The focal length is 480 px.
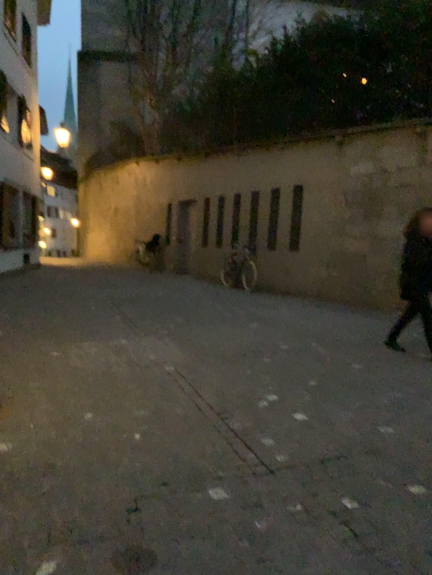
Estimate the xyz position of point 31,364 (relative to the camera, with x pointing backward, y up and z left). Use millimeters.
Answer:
(-4711, -813, 1801)

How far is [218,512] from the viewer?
2.38 meters

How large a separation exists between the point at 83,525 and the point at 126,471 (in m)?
0.53

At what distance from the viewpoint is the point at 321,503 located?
2506 millimetres

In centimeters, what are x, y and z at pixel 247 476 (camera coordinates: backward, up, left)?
(-275, -112, -19)

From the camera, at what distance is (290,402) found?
3.91m

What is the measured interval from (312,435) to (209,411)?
0.82 metres

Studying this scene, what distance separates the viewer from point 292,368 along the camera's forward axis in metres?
4.77

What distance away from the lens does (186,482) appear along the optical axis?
264 cm

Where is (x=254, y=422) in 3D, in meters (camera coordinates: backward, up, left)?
(-3.51, -1.03, -0.29)

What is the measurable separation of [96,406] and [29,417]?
0.49 metres

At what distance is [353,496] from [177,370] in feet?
7.85

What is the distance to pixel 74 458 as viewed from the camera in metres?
2.86

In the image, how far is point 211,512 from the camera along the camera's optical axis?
93.3 inches

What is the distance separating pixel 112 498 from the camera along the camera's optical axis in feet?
8.02

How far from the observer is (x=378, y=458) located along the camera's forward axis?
2994 mm
